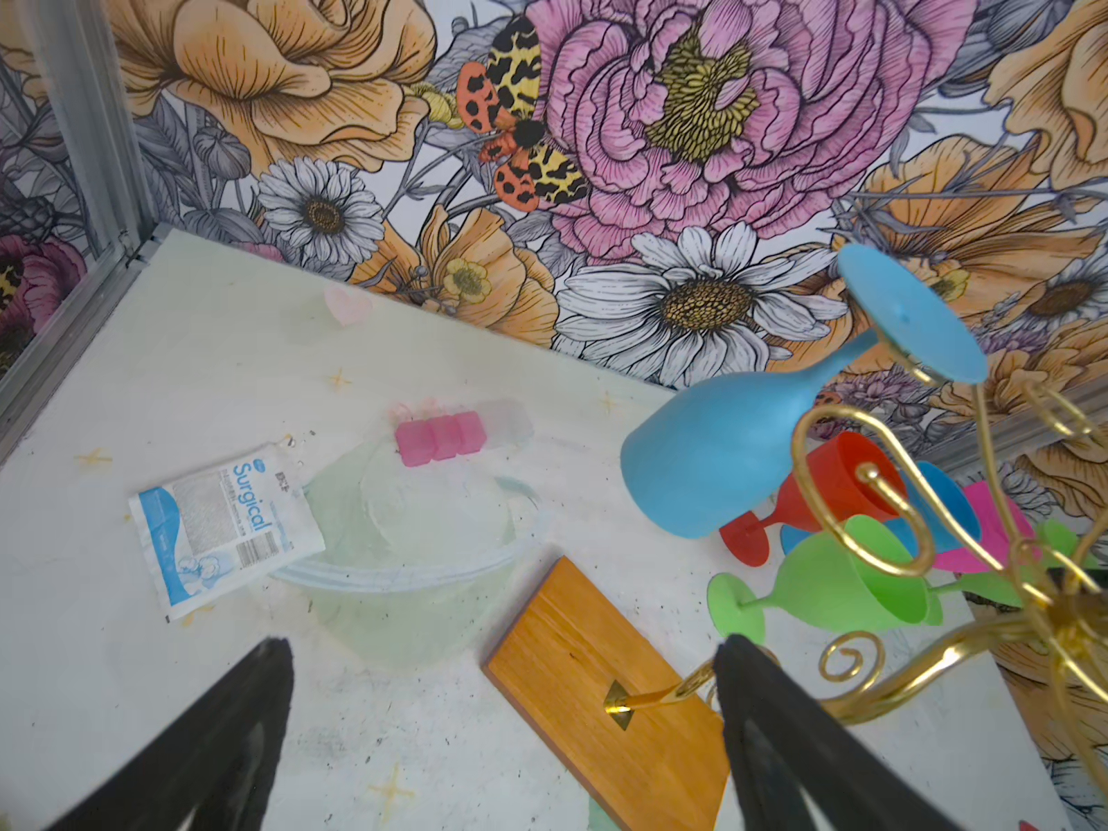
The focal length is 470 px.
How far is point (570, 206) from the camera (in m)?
0.480
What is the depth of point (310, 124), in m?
0.433
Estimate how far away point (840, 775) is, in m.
0.067
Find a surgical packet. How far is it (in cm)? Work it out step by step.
Position in the image: (224, 523)
Opposite edges: (205, 469), (249, 581)
Span in the image = √((249 - 205)² + (581 - 469)²) = 120 px
Actual span ≈ 9.2 cm
Distance = focal length · actual span / span in the image = 470 · 9.2 / 120 = 36.0 cm
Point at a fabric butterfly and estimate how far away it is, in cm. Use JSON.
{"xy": [538, 177], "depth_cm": 46.0}
